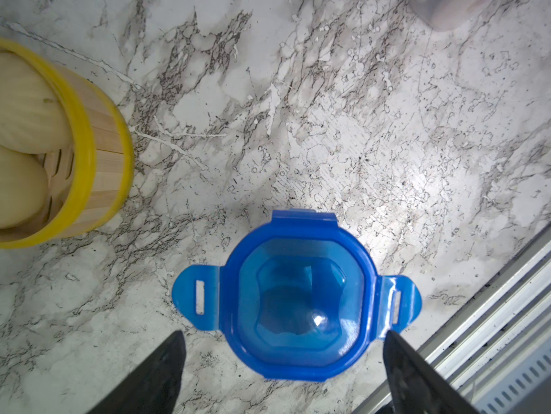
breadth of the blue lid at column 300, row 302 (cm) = 8.0
